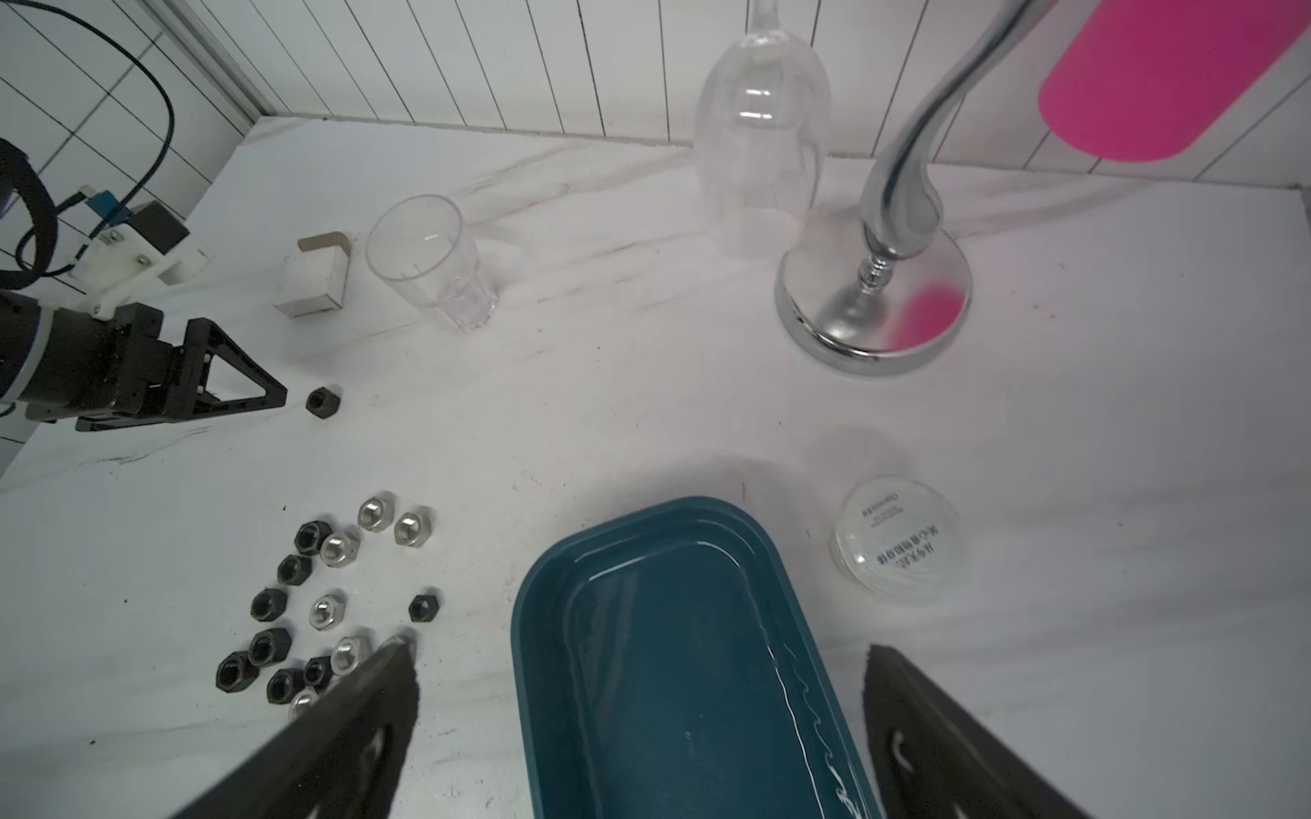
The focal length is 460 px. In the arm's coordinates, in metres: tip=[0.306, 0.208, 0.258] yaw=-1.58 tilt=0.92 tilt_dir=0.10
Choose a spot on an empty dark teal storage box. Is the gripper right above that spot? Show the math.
Empty dark teal storage box: pixel (674, 673)
Going straight down, the gripper lands at: (692, 653)
Offset right in the image ≈ -0.012 m
Offset up in the image ≈ -0.012 m
Image right, in the arm's axes = (cos(yaw), sin(yaw)) = (cos(-1.58), sin(-1.58)) = (-0.009, -1.000)
Image up, in the arm's axes = (-sin(yaw), cos(yaw)) = (1.000, -0.009)
Move = offset right × image right + offset up × image up = -0.012 × (-0.009, -1.000) + (-0.012) × (1.000, -0.009) = (-0.012, 0.012) m
New position = tip + move = (0.306, 0.208) + (-0.012, 0.012) = (0.294, 0.220) m
Distance to move = √((-0.012)² + 0.012²) = 0.017 m
Lined up (within 0.02 m)? 0.017 < 0.02, so yes
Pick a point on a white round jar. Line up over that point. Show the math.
White round jar: pixel (896, 545)
Going straight down, the gripper lands at: (692, 653)
Offset right in the image ≈ 0.123 m
Offset up in the image ≈ 0.054 m
Image right, in the arm's axes = (cos(yaw), sin(yaw)) = (cos(-1.58), sin(-1.58)) = (-0.009, -1.000)
Image up, in the arm's axes = (-sin(yaw), cos(yaw)) = (1.000, -0.009)
Move = offset right × image right + offset up × image up = 0.123 × (-0.009, -1.000) + 0.054 × (1.000, -0.009) = (0.053, -0.123) m
New position = tip + move = (0.306, 0.208) + (0.053, -0.123) = (0.359, 0.085) m
Distance to move = √(0.053² + (-0.123)²) = 0.134 m
Lined up already (within 0.02 m)? 0.134 ≥ 0.02, so no
